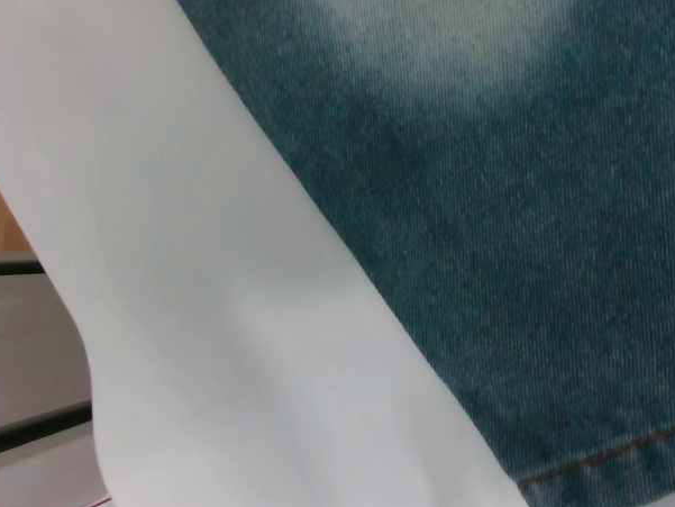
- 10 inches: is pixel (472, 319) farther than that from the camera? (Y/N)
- N.
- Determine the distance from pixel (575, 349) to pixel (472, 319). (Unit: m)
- approx 0.031 meters
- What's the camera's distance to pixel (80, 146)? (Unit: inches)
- It's about 10.1 inches away.
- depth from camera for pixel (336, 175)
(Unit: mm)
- Roughly 223 millimeters.
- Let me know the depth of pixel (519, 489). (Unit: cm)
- Its depth is about 20.3 centimeters.
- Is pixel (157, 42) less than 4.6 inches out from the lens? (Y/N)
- N.
